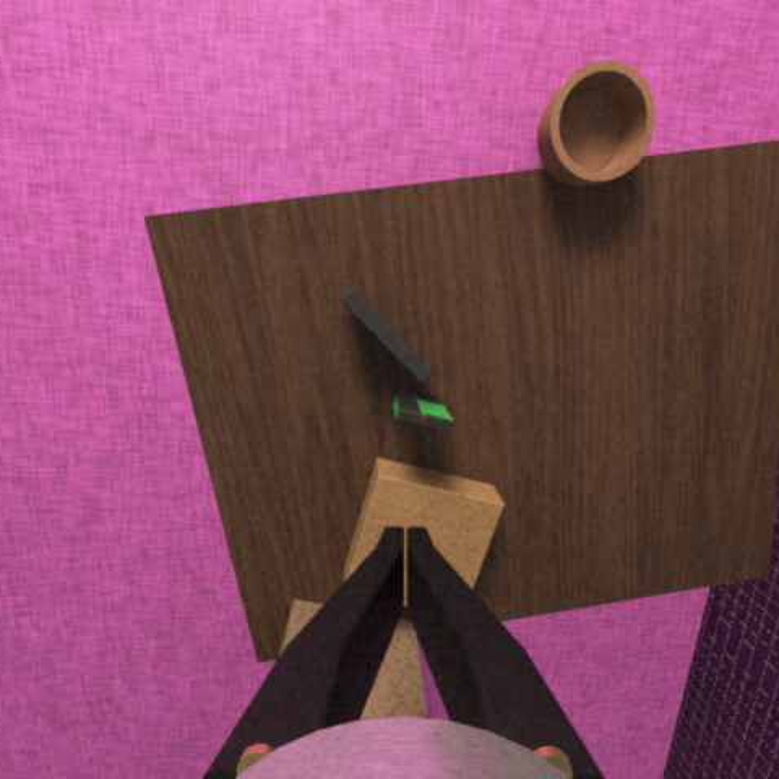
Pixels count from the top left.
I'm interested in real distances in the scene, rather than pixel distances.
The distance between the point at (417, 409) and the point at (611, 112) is 7.5 inches.
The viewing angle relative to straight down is 14°.
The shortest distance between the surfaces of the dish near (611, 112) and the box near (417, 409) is 5.4 inches.
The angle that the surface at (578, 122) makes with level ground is 0°.
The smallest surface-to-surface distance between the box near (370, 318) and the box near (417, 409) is 0.4 inches.
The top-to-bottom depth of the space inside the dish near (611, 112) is 0.8 inches.
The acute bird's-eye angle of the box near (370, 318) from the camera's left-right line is 46°.
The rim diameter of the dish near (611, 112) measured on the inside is 1.8 inches.
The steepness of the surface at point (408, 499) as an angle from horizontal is 0°.
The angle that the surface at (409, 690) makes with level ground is 90°.
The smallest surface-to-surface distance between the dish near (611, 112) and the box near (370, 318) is 4.7 inches.
